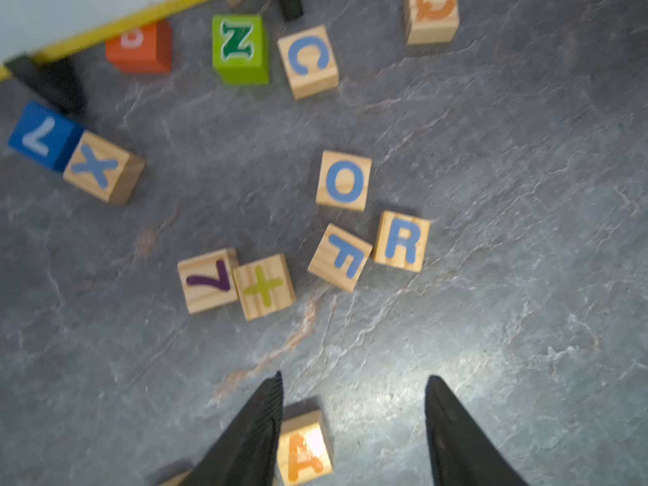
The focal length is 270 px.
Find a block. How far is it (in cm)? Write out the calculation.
Position in the image: (45, 137)
Endpoints: (33, 159), (58, 113)
Size in pixels = √((58 - 33)² + (159 - 113)²) = 52 px
Real size ≈ 2.9 cm
Depth = focal length · real size / size in pixels = 270 · 2.9 / 52 = 15.1 cm
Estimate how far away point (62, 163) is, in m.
0.162
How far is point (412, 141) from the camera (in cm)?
17.9
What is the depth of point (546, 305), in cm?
18.0
